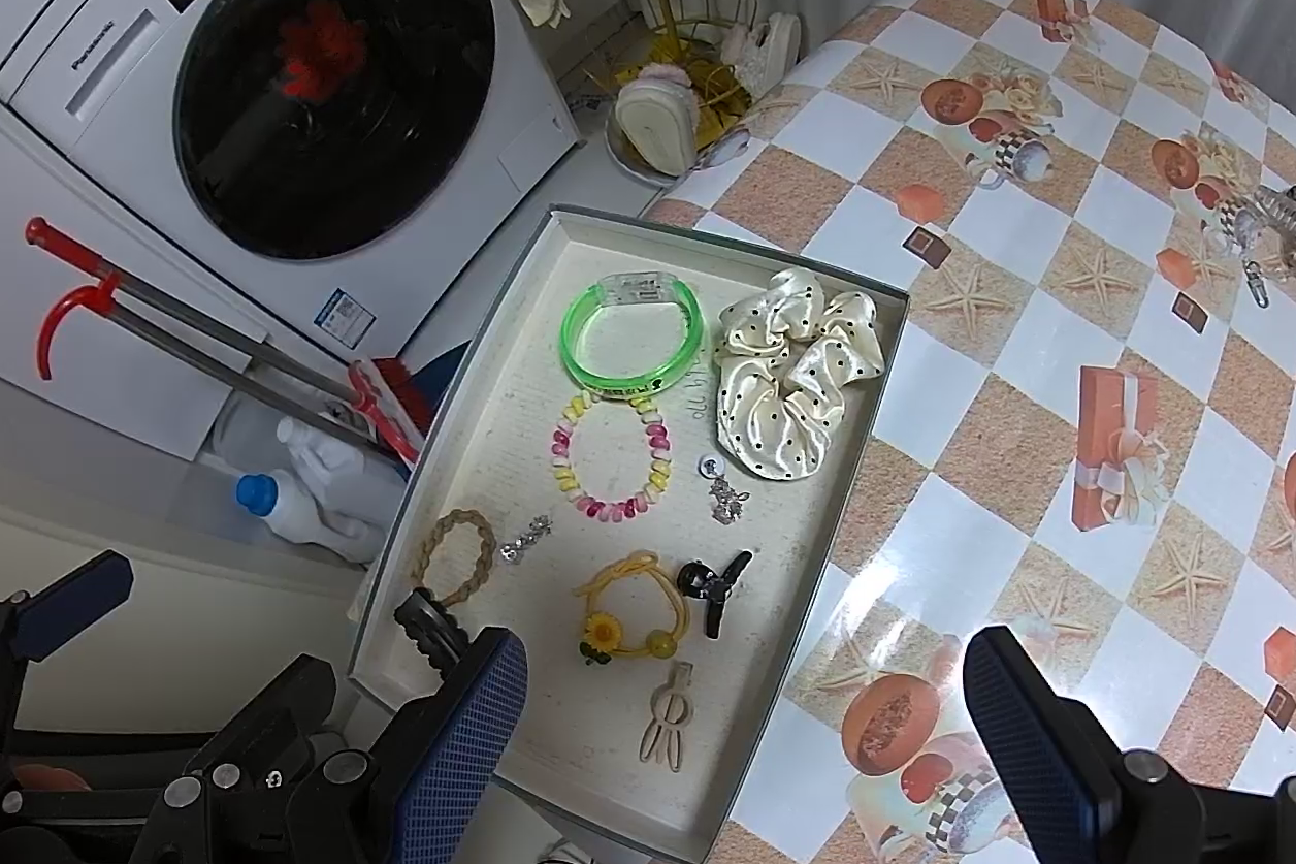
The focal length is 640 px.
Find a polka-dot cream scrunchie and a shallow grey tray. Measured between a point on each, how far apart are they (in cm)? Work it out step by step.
Polka-dot cream scrunchie: at (791, 372), depth ≈ 29.4 cm
Shallow grey tray: at (870, 394), depth ≈ 29.8 cm
Difference across the image ≈ 3.9 cm
Depth difference = 29.8 - 29.4 = 0.4 cm
Total distance = √(difference across the image² + depth difference²) = √(3.9² + 0.4²) = 3.9 cm
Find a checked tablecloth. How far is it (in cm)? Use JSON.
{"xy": [1120, 404], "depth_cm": 31.0}
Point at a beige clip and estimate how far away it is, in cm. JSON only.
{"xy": [667, 724], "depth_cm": 28.8}
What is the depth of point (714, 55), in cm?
98.7
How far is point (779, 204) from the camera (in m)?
0.360
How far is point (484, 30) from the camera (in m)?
0.715
